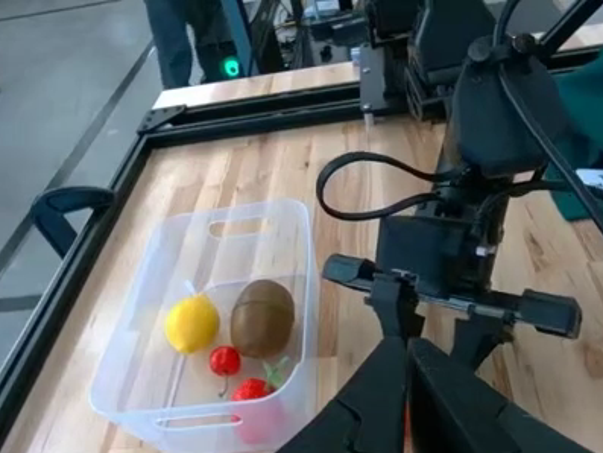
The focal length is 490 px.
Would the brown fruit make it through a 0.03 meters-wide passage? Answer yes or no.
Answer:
no
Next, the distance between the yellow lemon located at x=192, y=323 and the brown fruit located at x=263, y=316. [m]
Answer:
approx. 0.071 meters
